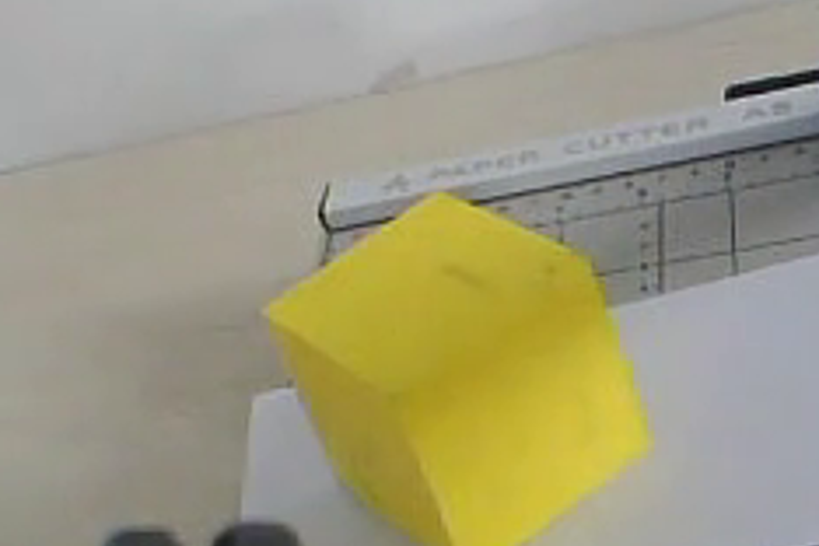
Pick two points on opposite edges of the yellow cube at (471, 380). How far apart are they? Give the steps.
Actual size ≈ 8.3 cm
Edges: (376, 234), (560, 516)
Size in the image = √((560 − 376)² + (516 − 234)²) = 337 px
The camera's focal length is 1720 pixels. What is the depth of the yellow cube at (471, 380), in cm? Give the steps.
Depth = focal length × actual size ÷ size in the image = 1720 × 8.3 ÷ 337 = 42.4 cm
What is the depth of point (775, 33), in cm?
65.0
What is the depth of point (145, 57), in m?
0.76
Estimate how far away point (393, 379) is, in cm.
39.3
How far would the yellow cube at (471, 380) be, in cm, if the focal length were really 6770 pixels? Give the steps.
Depth = focal length × actual size ÷ size in the image = 6770 × 8.3 ÷ 337 = 166.7 cm
